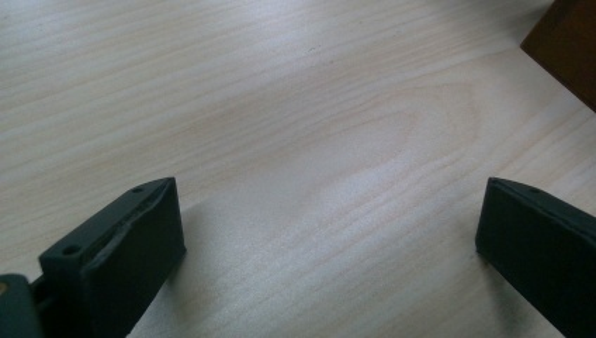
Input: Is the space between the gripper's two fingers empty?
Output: Yes, nothing is held between the fingers.
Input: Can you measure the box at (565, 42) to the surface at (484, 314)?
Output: 10.9 cm
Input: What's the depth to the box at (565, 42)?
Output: 11.8 cm
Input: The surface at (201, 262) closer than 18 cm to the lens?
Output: Yes
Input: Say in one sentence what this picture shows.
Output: Two dark gripper fingers are spread apart over a pale wood-grain surface, with part of a dark brown object at the upper right edge.
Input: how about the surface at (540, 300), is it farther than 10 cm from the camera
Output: No
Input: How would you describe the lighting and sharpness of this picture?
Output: The lighting is dim and cool, with a soft sheen on the surface and a slightly soft, grainy look.
